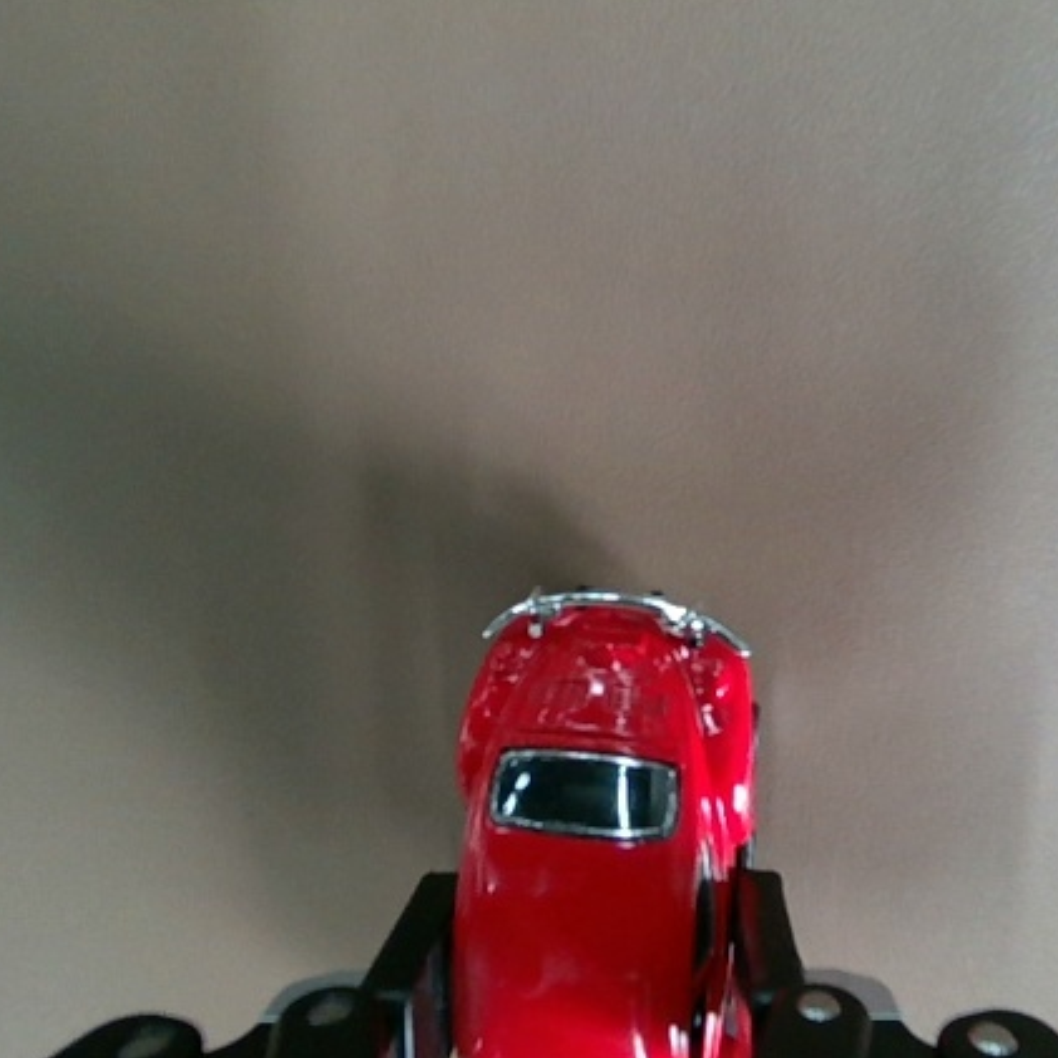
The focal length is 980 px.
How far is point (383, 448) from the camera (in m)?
0.16
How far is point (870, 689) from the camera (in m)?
0.15
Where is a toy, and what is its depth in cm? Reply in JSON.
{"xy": [589, 797], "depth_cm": 12.6}
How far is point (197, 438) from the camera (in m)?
0.16
